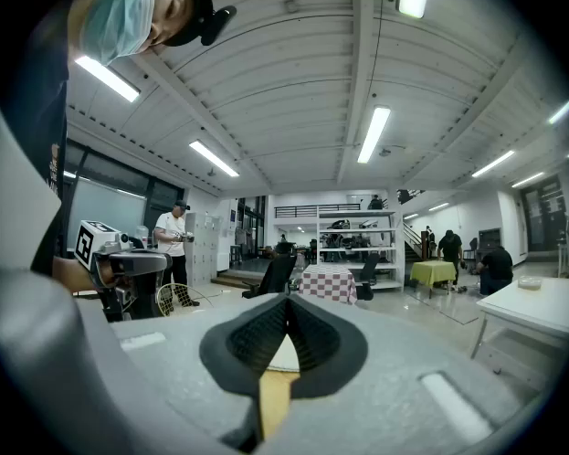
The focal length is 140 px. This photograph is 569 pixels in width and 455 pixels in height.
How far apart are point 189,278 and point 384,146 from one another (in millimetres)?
5060

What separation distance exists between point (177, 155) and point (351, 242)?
4.213m

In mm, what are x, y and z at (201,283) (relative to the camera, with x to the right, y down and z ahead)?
(-2109, 1434, 3074)

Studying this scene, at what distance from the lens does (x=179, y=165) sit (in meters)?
2.658

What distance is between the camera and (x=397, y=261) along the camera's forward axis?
8.906 ft

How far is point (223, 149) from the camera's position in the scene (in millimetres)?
2333

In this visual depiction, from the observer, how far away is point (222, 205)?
4.546m

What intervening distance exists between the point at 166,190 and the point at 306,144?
351.4 cm

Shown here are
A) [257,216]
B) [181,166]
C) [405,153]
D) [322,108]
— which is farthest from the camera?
[257,216]

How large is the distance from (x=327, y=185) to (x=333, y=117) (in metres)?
2.091

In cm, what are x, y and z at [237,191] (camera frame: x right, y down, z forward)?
(-152.6, -115.5, 421.5)

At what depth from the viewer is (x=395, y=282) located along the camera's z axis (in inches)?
101.98

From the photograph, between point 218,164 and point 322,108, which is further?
point 218,164

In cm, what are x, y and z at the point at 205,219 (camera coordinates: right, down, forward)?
(-206.0, -19.5, 329.2)

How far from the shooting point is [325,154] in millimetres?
2553

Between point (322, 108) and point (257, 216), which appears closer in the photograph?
point (322, 108)

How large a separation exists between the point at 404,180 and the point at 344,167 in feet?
6.638

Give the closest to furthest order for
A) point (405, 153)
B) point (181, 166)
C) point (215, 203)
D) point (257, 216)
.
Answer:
point (405, 153), point (181, 166), point (215, 203), point (257, 216)

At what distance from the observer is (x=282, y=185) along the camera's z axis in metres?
3.908

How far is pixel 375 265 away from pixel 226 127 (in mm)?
2976

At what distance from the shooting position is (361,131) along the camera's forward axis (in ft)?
5.877

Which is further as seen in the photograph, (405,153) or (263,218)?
(263,218)

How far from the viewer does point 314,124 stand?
1.804m
